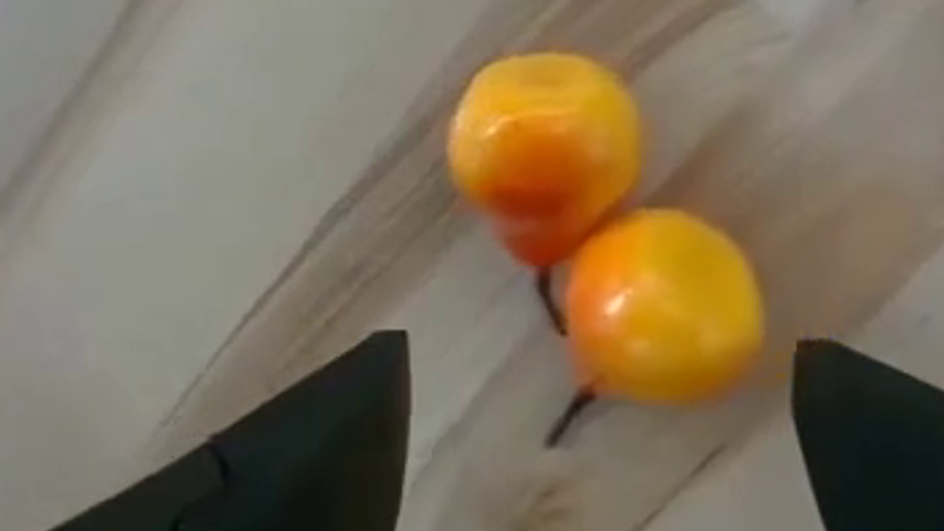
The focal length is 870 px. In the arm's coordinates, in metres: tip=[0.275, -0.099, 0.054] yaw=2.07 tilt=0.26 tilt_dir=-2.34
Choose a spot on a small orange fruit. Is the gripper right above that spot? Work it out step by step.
Small orange fruit: at (663, 296)
Spot straight below the gripper: (604, 334)
Offset right in the image ~ 0.009 m
Offset up in the image ~ 0.006 m
Image right, in the arm's axes = (cos(yaw), sin(yaw)) = (cos(2.07), sin(2.07)) = (-0.479, 0.878)
Image up, in the arm's axes = (-sin(yaw), cos(yaw)) = (-0.878, -0.479)
Move = offset right * image right + offset up * image up = 0.009 * (-0.479, 0.878) + 0.006 * (-0.878, -0.479) = (-0.010, 0.005) m
Target = tip + move = (0.275, -0.099) + (-0.010, 0.005) = (0.265, -0.094) m
Length of the move = sqrt((-0.010)**2 + 0.005**2) = 0.011 m
Lined up (within 0.02 m)? 0.011 < 0.02, so yes
